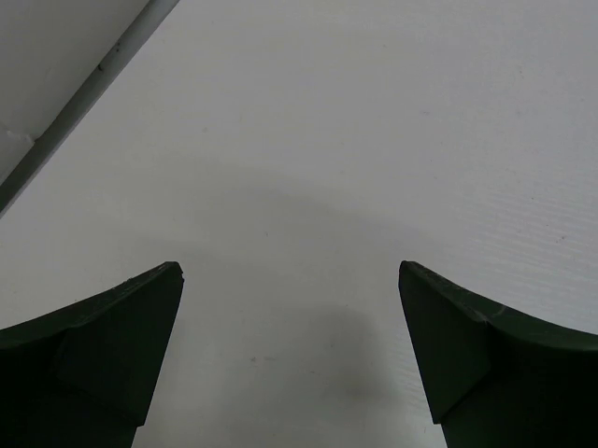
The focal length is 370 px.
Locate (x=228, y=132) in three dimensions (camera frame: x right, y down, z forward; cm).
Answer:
(-5.1, -6.8, 25.5)

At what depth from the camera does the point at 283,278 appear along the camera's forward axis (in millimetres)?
200

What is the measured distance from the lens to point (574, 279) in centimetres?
18.4

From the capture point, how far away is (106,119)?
27.4 cm

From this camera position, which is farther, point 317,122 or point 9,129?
point 9,129

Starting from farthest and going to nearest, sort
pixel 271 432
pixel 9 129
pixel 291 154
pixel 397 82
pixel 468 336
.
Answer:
pixel 9 129, pixel 397 82, pixel 291 154, pixel 271 432, pixel 468 336

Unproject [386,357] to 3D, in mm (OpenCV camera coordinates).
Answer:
(41, 62, 176)

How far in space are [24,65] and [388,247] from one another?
1.137 ft

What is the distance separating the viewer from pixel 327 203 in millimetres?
219

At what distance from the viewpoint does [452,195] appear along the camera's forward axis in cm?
21.3

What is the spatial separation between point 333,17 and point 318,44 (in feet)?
0.12

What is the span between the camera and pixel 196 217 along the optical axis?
0.22 meters

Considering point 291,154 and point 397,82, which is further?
point 397,82

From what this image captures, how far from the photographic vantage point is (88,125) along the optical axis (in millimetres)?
273

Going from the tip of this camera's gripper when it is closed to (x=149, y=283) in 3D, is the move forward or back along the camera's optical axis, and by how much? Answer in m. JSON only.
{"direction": "back", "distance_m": 0.028}

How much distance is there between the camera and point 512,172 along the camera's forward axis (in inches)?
8.52

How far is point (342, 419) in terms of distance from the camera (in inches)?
6.49

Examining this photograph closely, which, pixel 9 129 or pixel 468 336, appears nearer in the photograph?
pixel 468 336

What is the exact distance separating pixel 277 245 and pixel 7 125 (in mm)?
283

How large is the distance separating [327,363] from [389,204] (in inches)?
3.78

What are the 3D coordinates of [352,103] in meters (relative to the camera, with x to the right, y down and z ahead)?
(0.036, -0.088, 0.256)

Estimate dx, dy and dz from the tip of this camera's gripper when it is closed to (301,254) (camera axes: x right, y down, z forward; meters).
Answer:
(0.006, -0.002, 0.056)

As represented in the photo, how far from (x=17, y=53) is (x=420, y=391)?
0.40 meters

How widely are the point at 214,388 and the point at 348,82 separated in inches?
8.61

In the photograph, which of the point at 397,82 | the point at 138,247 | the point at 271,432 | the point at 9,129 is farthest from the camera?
the point at 9,129

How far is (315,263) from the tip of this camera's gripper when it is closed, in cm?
5.4

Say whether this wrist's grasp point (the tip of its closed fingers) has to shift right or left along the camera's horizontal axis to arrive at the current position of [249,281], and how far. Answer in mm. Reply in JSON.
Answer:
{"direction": "left", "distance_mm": 23}
